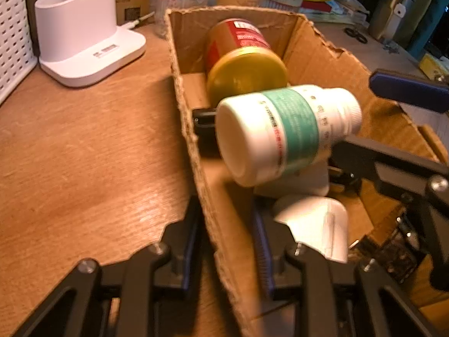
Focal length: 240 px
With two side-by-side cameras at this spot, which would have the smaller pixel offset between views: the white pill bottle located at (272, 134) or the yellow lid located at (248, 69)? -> The yellow lid.
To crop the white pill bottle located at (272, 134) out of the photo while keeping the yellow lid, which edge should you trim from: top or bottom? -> Bottom.
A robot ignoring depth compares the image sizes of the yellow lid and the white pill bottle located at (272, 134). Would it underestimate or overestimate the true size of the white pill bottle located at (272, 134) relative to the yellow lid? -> Overestimate.
